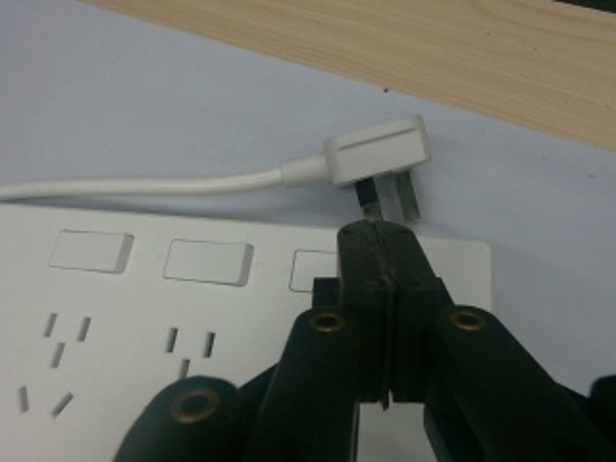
What's the distance to the flat white plug at 380,151 from the camera position (centimetres)?

13.7 centimetres.

Looking at this photo, what's the depth of the strip at 118,289 (centimetres)?

14.4 centimetres or so.

If I drew a straight line from the flat white plug at 380,151 to the strip at 118,289, how long would it be (centimetres)?

approx 9.9 centimetres

Farther one, the spot at pixel 156,258 or the spot at pixel 102,179?

The spot at pixel 102,179 sits farther back.

Find out if the spot at pixel 39,216 is farther than 10 centimetres from the camera
(yes/no)

Yes.

What's the distance to the spot at pixel 89,397 from the camera position (centimetres)?

13.4 centimetres.

Is the spot at pixel 122,266 set back farther from the camera than the spot at pixel 187,110? (yes/no)

No.

